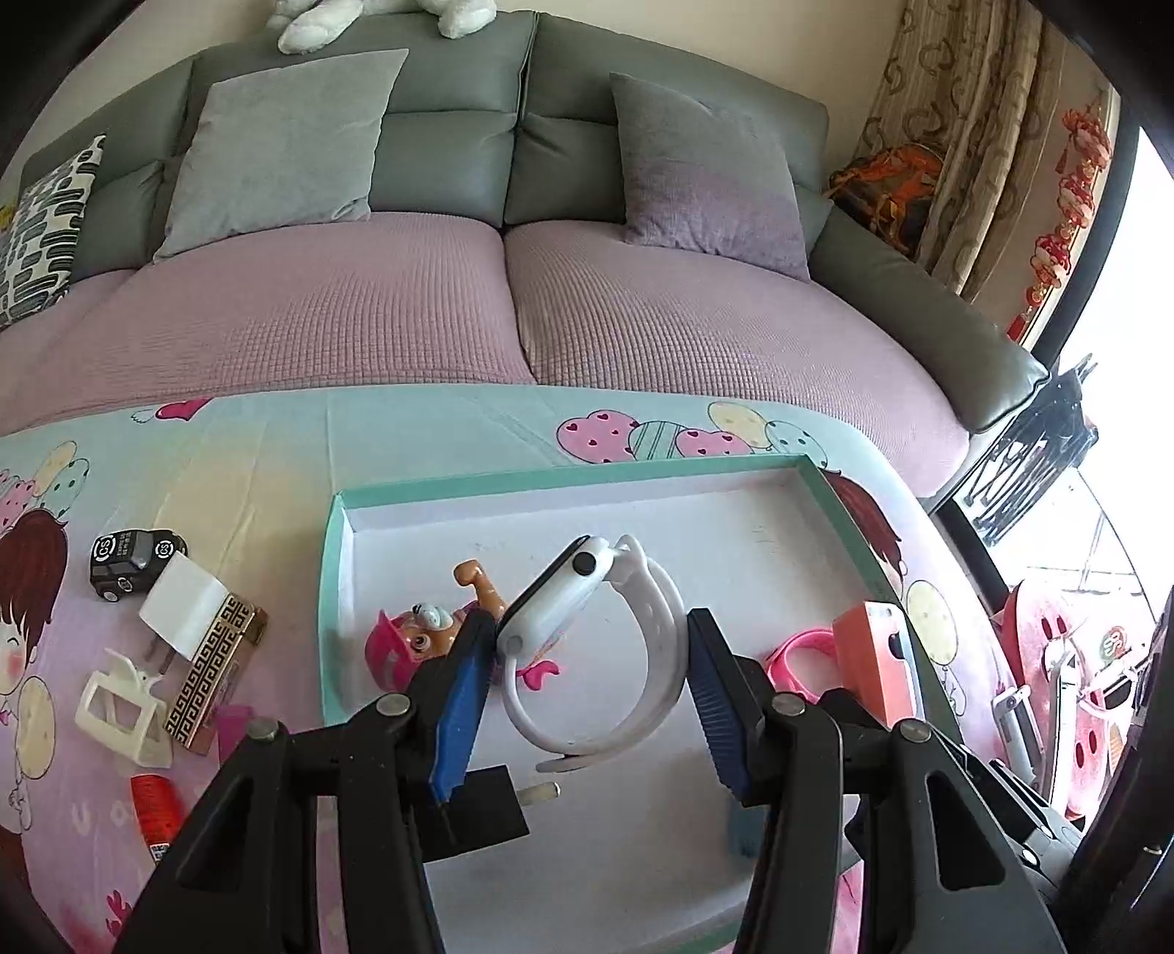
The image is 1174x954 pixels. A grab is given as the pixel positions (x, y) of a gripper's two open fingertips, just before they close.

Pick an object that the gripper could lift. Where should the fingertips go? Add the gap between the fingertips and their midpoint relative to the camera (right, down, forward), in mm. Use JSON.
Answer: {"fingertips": [[458, 628], [495, 577]], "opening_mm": 31, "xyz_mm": [-48, 44, 196]}

